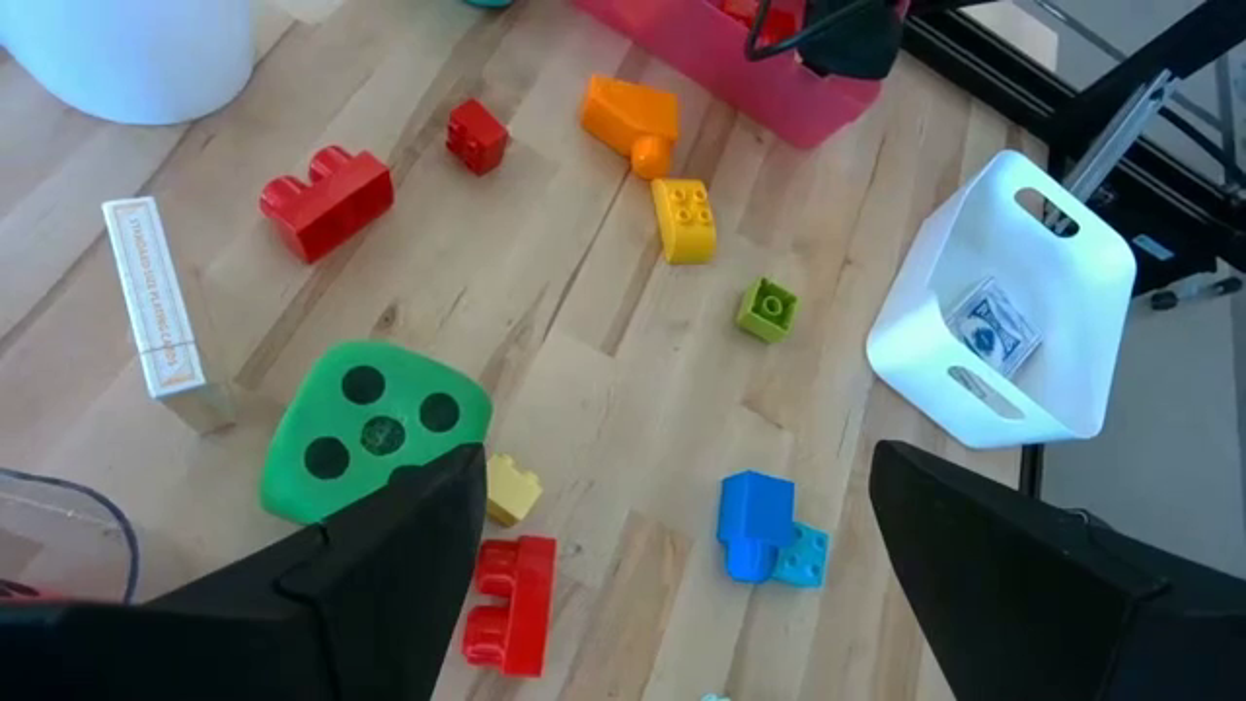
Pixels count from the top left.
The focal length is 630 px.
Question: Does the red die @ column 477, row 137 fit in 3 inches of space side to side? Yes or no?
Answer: Yes

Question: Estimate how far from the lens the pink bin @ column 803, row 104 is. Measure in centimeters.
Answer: 46.7 centimeters

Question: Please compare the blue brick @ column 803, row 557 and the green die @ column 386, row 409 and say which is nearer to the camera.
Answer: The green die

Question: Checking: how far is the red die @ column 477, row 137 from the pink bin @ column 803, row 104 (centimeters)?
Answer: 24.4 centimeters

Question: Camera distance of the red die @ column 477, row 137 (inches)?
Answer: 14.9 inches

